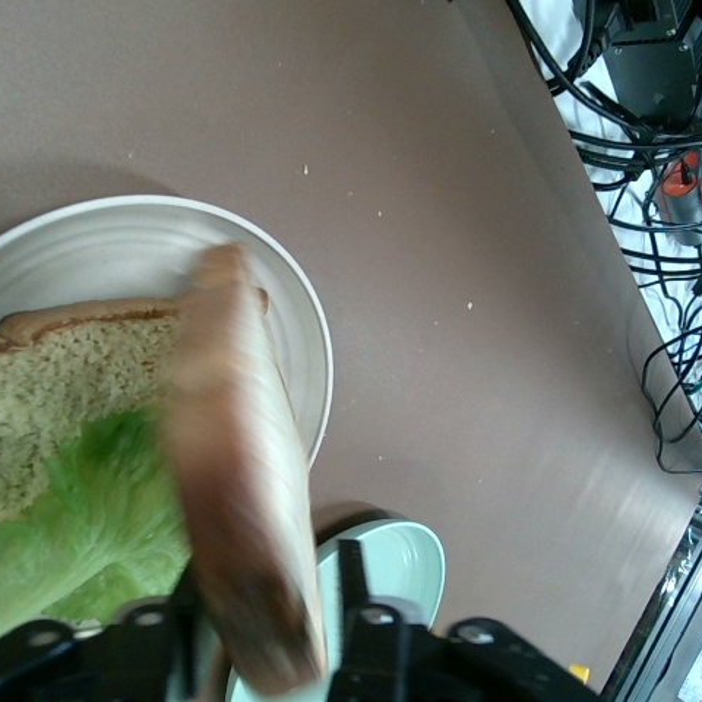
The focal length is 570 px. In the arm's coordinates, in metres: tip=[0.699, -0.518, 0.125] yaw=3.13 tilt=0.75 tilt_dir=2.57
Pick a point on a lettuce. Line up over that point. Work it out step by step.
Lettuce: pixel (97, 544)
Where the gripper would land: (139, 426)
Offset right in the image ≈ -0.031 m
Offset up in the image ≈ -0.031 m
Image right, in the arm's axes = (cos(yaw), sin(yaw)) = (cos(3.13), sin(3.13)) = (-1.000, 0.012)
Image up, in the arm's axes = (-sin(yaw), cos(yaw)) = (-0.012, -1.000)
Move = offset right × image right + offset up × image up = -0.031 × (-1.000, 0.012) + (-0.031) × (-0.012, -1.000) = (0.031, 0.031) m
Goal = tip + move = (0.699, -0.518) + (0.031, 0.031) = (0.730, -0.487) m
Length of the move = √(0.031² + 0.031²) = 0.044 m
Already lined up (within 0.02 m)? 0.044 ≥ 0.02, so no
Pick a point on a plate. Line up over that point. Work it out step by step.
Plate: pixel (113, 247)
Where the gripper would land: (139, 426)
Offset right in the image ≈ 0.010 m (measured parallel to the ground, though from here the point appears left of the landing spot)
Offset up in the image ≈ 0.069 m
Image right, in the arm's axes = (cos(yaw), sin(yaw)) = (cos(3.13), sin(3.13)) = (-1.000, 0.012)
Image up, in the arm's axes = (-sin(yaw), cos(yaw)) = (-0.012, -1.000)
Move = offset right × image right + offset up × image up = 0.010 × (-1.000, 0.012) + 0.069 × (-0.012, -1.000) = (-0.011, -0.069) m
Goal = tip + move = (0.699, -0.518) + (-0.011, -0.069) = (0.688, -0.587) m
Length of the move = √((-0.011)² + (-0.069)²) = 0.070 m
Already lined up (within 0.02 m)? 0.070 ≥ 0.02, so no
